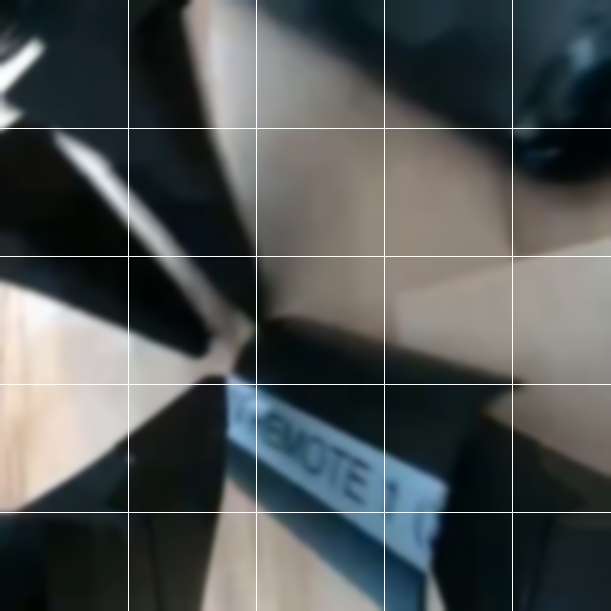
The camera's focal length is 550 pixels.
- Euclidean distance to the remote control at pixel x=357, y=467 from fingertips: 23mm
